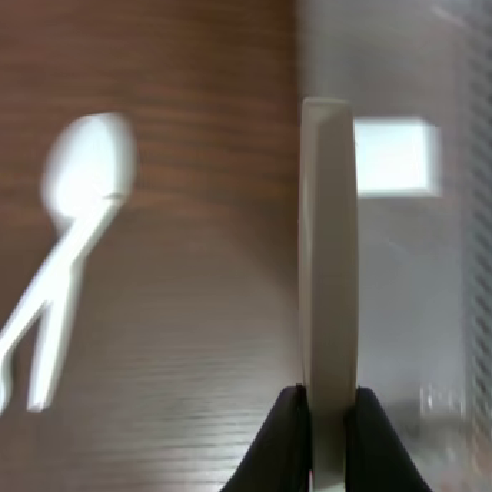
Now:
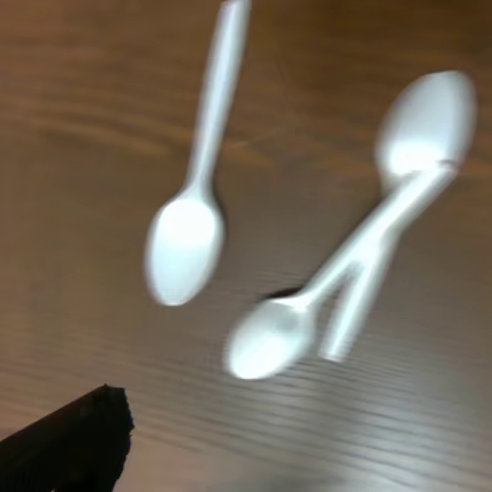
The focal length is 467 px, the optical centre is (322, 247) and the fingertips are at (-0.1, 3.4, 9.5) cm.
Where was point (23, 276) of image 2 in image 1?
out of view
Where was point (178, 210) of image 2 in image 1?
out of view
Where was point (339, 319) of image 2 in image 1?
[39, 363]
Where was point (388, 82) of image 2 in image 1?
[42, 127]
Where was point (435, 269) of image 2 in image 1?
[128, 294]
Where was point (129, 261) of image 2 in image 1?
out of view
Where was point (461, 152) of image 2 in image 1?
[127, 184]
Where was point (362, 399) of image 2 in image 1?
[84, 440]
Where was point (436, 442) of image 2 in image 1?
[174, 463]
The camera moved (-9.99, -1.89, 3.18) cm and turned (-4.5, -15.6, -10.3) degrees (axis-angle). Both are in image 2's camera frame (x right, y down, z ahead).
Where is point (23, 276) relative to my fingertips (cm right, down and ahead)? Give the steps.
Same point in image 1: out of view, so can't triangulate
Estimated depth ≈ 28.1 cm
Right of the camera ≈ -18.2 cm
Down from the camera ≈ 1.8 cm
Offset = (right, down, depth) - fingertips = (-18.2, 1.8, 28.1) - (-0.1, 3.4, 9.5) = (-18.1, -1.6, 18.6) cm
Between the fingers? no
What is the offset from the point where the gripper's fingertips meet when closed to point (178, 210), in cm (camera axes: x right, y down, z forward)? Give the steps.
Same point in image 1: out of view, so can't triangulate
Estimated depth ≈ 25.7 cm
Right of the camera = (x - centre x) * depth / focal length = (178 - 322) * 25.7 / 467 = -7.9 cm
Down from the camera = (y - centre y) * depth / focal length = (210 - 247) * 25.7 / 467 = -2.0 cm
Offset = (right, down, depth) - fingertips = (-7.9, -2.0, 25.7) - (-0.1, 3.4, 9.5) = (-7.8, -5.4, 16.2) cm
Between the fingers? no
